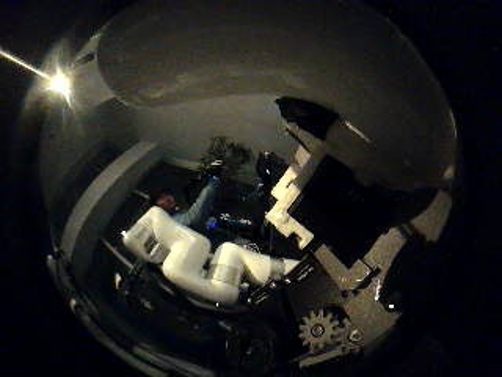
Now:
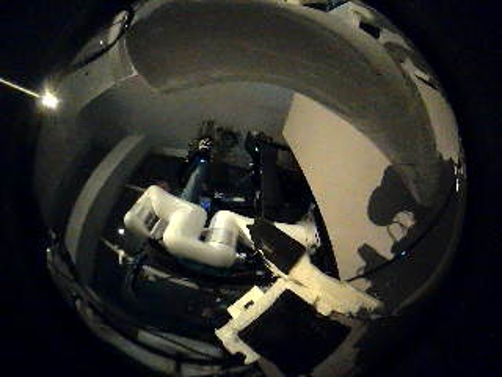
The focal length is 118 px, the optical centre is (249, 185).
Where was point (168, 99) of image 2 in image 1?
[183, 111]
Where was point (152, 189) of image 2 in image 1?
[155, 211]
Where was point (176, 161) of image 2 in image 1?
[186, 173]
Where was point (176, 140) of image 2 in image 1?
[188, 151]
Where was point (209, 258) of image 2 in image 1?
[210, 295]
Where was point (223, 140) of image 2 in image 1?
[234, 157]
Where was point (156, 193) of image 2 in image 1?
[157, 217]
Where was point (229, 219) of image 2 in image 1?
[235, 254]
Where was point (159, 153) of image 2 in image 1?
[170, 162]
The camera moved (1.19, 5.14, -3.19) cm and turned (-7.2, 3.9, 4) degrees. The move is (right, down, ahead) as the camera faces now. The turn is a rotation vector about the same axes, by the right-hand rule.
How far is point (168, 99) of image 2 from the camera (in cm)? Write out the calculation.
Same point in image 1: (183, 111)
Lens distortion: too large to triangulate
Depth by eye ≈ 157.3 cm
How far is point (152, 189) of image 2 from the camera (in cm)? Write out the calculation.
Same point in image 1: (155, 211)
Lens distortion: too large to triangulate
Depth by eye ≈ 33.0 cm
